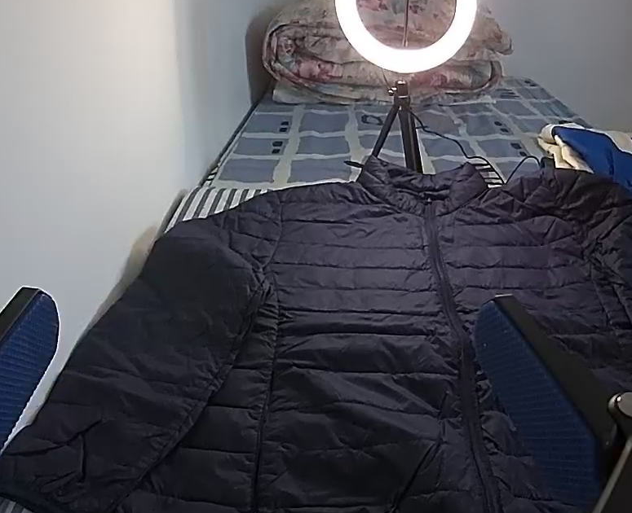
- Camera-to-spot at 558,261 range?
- About 66.9 cm.
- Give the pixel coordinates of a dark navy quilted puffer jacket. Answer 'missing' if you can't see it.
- 367,355
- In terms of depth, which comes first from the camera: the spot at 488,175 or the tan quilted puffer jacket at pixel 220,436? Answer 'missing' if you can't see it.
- missing
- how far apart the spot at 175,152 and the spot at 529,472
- About 75.6 cm.
